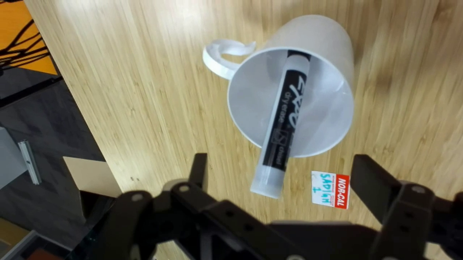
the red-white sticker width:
3.8 cm
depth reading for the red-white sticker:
28.2 cm
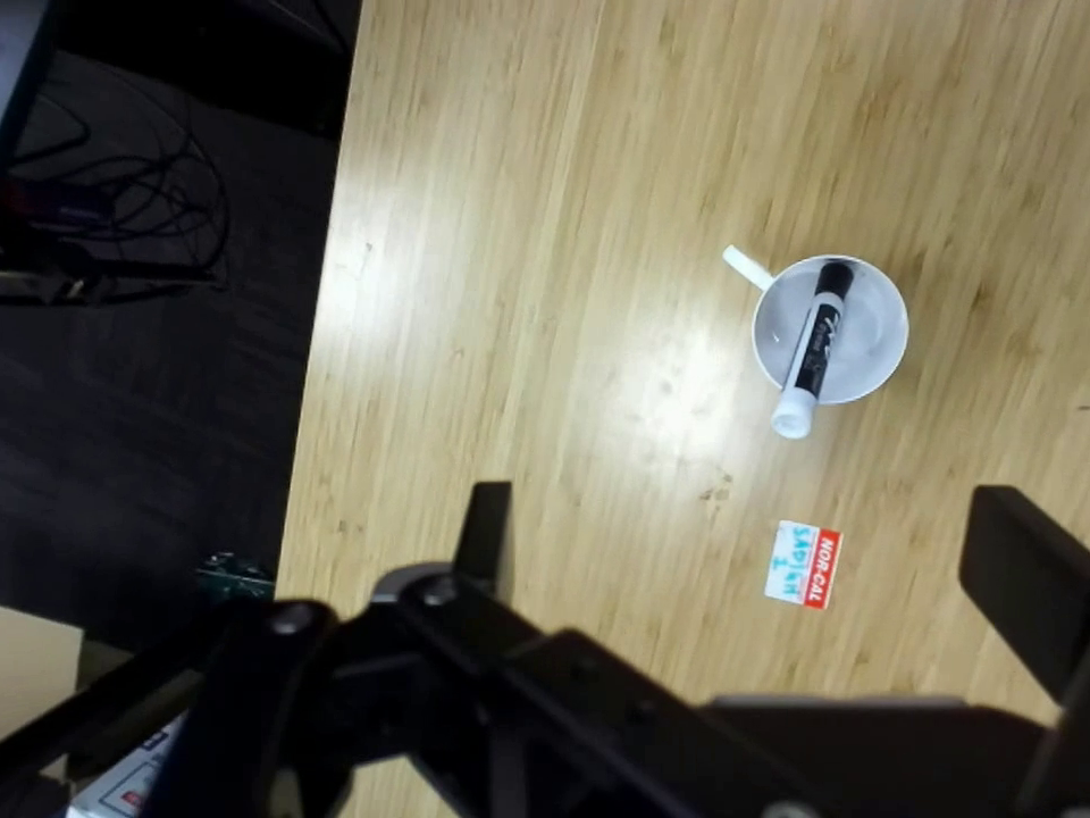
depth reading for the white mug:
43.7 cm
